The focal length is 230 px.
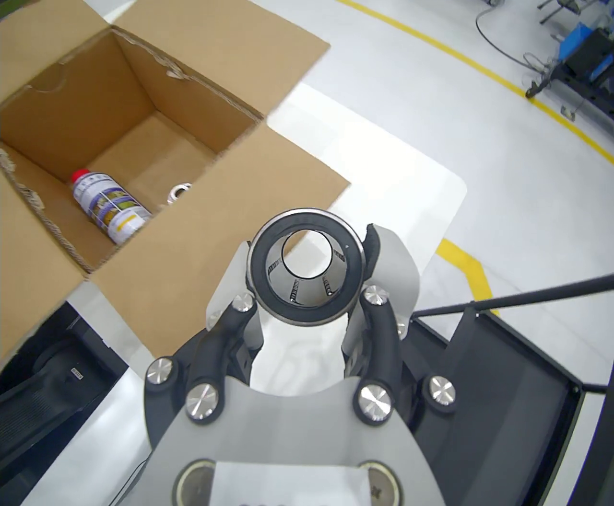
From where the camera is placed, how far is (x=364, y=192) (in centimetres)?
41.3

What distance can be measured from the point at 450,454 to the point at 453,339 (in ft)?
0.817

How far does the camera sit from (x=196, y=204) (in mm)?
213

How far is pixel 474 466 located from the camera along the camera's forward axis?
0.450m

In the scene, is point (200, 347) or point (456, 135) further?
point (456, 135)

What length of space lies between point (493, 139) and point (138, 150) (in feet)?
6.018

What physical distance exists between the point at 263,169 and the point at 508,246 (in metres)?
1.400

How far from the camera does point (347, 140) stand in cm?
44.6

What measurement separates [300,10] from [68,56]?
215.3cm

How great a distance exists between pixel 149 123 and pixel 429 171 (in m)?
0.548

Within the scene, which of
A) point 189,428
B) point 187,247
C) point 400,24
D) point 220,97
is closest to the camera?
point 189,428

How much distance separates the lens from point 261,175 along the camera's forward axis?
223 mm

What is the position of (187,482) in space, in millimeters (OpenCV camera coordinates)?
(-24, 52, 46)

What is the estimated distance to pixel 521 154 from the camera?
129.8cm

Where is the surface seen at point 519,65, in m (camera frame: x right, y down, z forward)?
(1.781, -1.432, 1.608)

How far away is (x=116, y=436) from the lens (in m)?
0.462

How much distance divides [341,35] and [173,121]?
183.9cm

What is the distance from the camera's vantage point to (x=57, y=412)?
0.516 m

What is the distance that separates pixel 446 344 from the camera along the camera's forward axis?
0.848 m

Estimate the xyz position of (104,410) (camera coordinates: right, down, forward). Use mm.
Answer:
(-433, 375, 478)

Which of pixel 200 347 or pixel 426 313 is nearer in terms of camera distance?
pixel 200 347

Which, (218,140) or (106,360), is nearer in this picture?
(218,140)

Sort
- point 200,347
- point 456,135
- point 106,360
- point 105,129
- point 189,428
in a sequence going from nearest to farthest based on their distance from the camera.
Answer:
point 189,428 → point 200,347 → point 105,129 → point 106,360 → point 456,135
